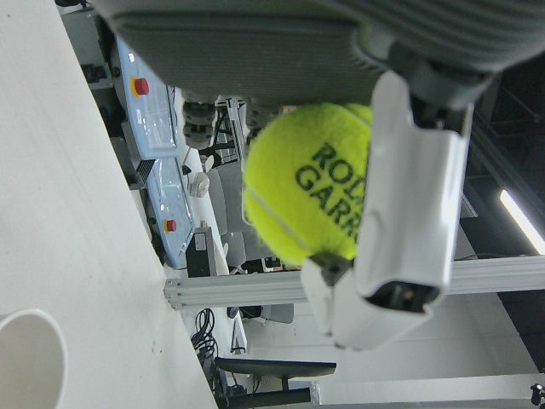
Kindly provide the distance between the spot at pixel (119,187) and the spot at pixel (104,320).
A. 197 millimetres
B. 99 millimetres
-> A
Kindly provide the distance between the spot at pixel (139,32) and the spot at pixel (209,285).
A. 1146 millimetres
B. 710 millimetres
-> B
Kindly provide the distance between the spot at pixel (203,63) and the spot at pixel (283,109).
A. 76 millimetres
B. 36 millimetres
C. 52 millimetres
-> B
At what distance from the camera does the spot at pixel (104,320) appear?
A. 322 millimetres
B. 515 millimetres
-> B
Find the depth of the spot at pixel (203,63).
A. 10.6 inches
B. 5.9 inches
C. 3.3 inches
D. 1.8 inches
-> C
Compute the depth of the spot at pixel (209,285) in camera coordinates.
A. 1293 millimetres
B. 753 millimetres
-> B
